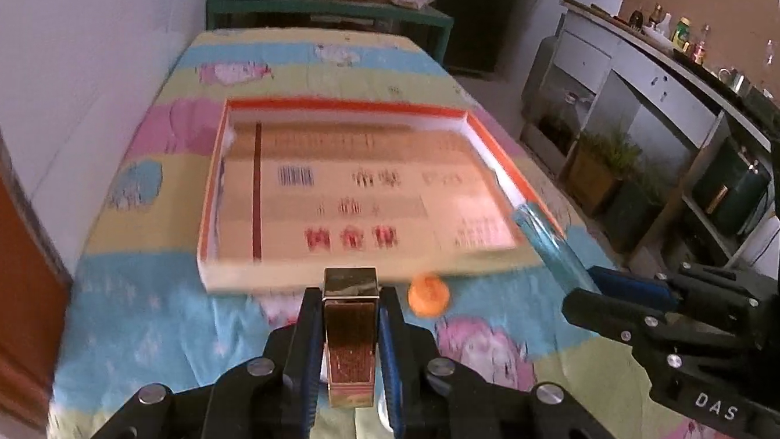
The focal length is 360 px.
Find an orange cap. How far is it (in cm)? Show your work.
Location: (429, 293)
Edges: (428, 274), (428, 317)
Size in the image = 317 − 274 = 43 px
Real size ≈ 3.1 cm
Depth = focal length × real size ÷ size in the image = 360 × 3.1 ÷ 43 = 26.0 cm
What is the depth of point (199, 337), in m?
0.201
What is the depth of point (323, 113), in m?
0.401
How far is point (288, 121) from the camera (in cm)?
39.8
